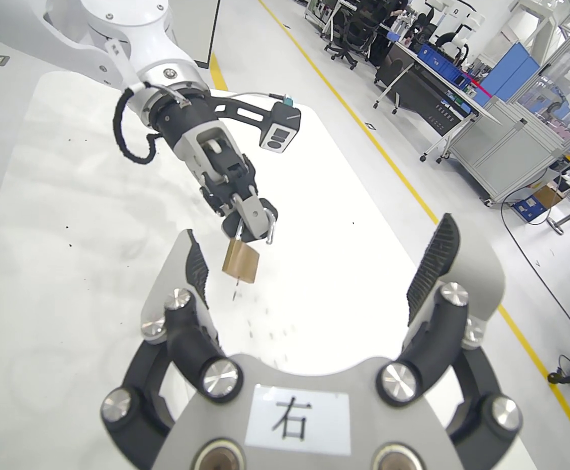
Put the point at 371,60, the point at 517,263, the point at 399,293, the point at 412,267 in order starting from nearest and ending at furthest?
1. the point at 399,293
2. the point at 412,267
3. the point at 517,263
4. the point at 371,60

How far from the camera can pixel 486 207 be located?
7.965ft

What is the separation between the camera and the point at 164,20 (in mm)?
208

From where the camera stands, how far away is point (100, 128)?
1.256 feet

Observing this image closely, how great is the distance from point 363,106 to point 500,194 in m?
1.86

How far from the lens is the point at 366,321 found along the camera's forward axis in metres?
0.35

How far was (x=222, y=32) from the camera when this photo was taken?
263.6 cm

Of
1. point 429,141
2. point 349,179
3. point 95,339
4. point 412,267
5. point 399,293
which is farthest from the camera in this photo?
point 429,141

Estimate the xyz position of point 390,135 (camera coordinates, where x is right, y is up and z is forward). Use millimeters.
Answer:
(1226, 1156, 2603)

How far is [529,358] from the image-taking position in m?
1.40

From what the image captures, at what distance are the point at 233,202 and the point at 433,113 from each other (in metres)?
3.17

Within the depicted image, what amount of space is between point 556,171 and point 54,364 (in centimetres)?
369.1

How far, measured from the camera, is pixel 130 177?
0.35m

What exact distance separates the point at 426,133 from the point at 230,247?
372.8cm

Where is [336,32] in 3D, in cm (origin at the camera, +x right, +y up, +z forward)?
(90.8, 362.2, 383.1)

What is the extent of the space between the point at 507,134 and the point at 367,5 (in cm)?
294.0

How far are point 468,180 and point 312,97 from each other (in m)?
2.08

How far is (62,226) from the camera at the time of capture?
290mm

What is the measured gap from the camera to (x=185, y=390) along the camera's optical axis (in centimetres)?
24.7

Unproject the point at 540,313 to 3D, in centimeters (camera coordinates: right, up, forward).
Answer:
(202.4, -63.6, 171.0)

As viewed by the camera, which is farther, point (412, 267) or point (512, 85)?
point (512, 85)

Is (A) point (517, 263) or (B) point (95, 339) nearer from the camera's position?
(B) point (95, 339)

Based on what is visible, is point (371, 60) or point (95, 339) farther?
point (371, 60)
